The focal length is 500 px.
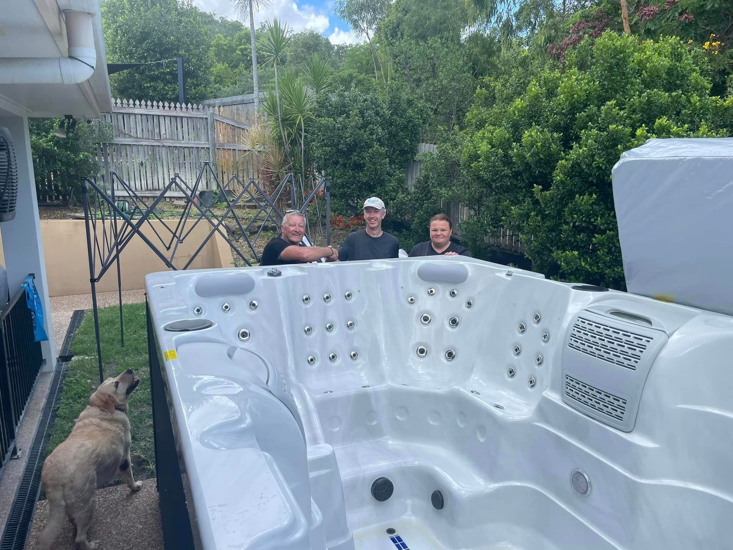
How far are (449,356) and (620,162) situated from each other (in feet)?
4.50

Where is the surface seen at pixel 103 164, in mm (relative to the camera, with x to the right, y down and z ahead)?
(-4782, -2008, 9141)

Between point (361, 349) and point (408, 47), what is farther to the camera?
point (408, 47)

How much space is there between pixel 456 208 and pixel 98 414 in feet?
17.8

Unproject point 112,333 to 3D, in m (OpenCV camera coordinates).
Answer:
(-2.48, 0.57, 4.91)

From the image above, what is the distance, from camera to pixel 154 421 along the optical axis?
7.57 ft

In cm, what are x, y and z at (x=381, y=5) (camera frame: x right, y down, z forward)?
(53, -920, 1720)

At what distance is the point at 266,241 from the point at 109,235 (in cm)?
226

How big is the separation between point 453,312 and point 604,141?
1880 millimetres

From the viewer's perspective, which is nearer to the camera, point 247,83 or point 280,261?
point 280,261

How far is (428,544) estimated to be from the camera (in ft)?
6.89

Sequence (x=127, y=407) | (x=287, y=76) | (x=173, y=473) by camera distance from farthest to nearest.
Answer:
(x=287, y=76) > (x=127, y=407) > (x=173, y=473)

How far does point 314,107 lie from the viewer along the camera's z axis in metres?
8.29

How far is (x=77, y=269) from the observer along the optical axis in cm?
669

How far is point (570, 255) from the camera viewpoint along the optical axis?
3891 mm

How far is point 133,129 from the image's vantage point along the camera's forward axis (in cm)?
969

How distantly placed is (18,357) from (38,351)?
77 centimetres

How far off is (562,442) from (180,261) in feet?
21.0

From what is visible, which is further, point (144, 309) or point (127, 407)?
point (144, 309)

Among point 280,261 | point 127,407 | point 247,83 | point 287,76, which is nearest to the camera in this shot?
point 127,407

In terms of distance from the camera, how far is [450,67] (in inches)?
354

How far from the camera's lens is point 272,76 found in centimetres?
1933

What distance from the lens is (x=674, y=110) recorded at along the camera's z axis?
12.0 feet
